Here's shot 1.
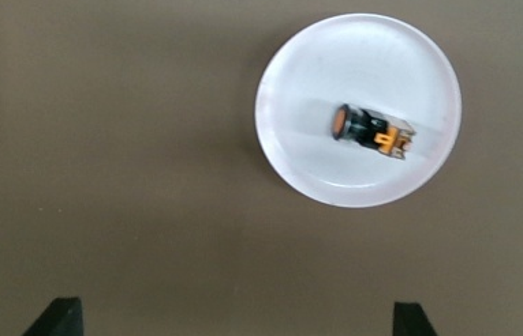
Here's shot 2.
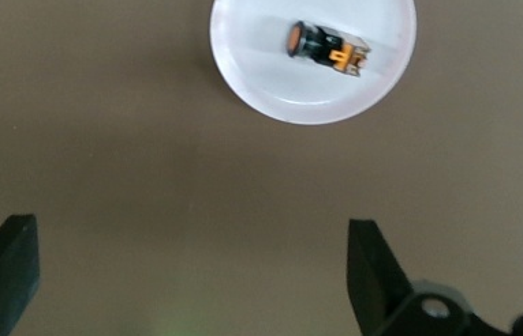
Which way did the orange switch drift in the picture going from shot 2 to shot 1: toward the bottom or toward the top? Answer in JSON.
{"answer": "toward the bottom"}
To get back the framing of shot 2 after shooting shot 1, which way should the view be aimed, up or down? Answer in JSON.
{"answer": "down"}
